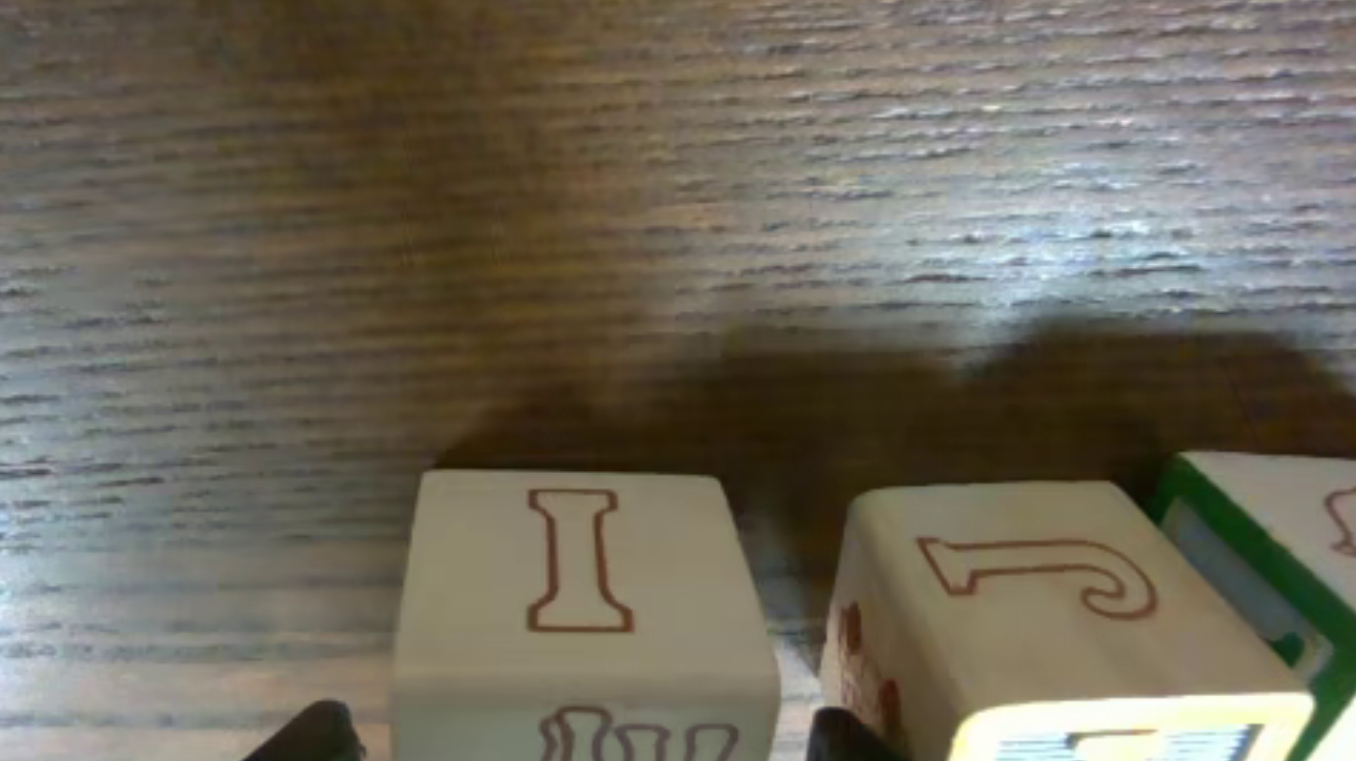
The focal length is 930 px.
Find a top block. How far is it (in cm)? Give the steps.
Pixel: (587, 676)
Edge pixels: (396, 688), (776, 688)
Apparent size = 776 - 396 = 380 px
Actual size ≈ 3.0 cm
Distance from the camera = focal length × actual size / apparent size = 930 × 3.0 / 380 = 7.3 cm
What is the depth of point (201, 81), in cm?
7.5
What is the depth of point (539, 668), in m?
0.072
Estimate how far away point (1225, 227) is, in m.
0.086
